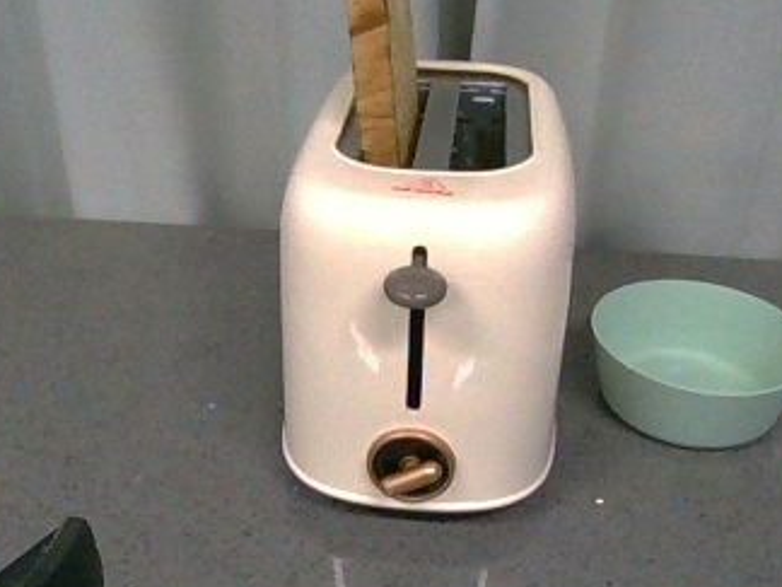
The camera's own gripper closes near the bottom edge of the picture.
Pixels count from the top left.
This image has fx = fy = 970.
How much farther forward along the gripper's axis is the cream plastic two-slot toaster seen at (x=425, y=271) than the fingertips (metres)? Something like 0.257 metres.
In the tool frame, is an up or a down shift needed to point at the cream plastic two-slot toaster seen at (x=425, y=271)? Shift down.
